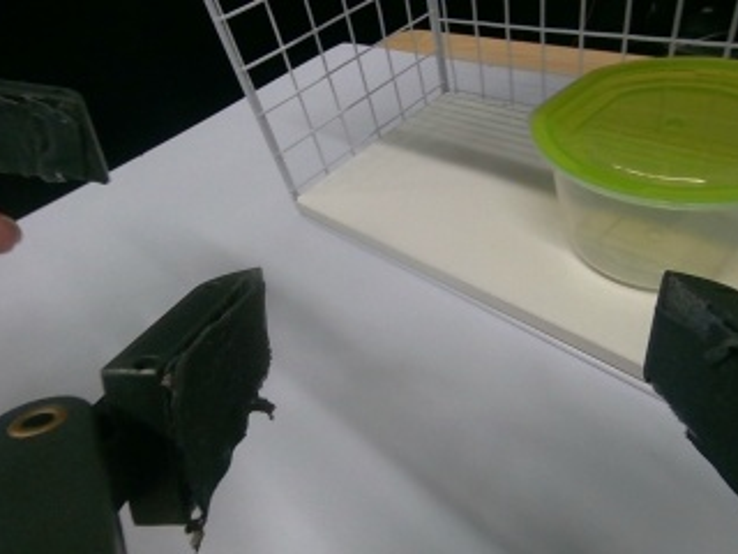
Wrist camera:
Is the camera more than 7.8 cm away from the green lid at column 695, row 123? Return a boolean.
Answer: true
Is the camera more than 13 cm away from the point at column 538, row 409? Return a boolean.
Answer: true
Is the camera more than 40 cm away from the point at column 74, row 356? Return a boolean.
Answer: false
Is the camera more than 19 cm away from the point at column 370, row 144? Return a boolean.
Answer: true
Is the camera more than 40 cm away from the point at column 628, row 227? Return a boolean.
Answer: false
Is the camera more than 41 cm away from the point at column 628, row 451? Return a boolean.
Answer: false
